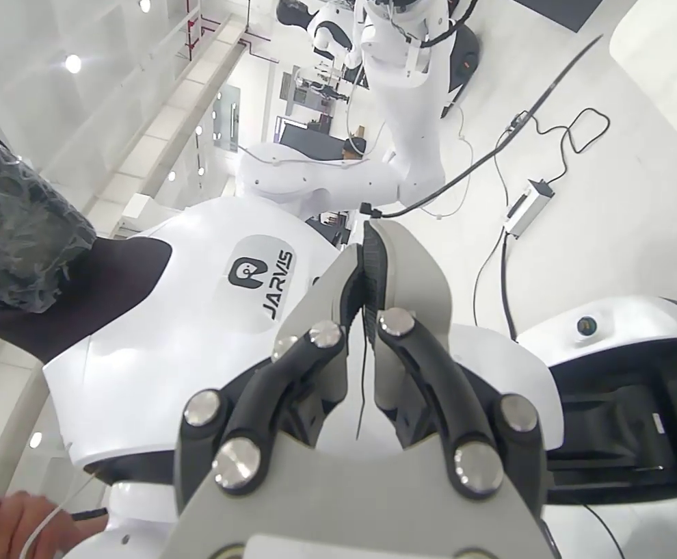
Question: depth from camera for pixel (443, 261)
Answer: ~2.09 meters

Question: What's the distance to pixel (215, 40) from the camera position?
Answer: ~5.45 meters

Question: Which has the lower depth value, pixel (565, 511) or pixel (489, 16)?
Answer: pixel (565, 511)

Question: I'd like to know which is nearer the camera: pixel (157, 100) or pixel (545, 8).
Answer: pixel (545, 8)

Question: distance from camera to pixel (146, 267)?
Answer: ~0.31 meters

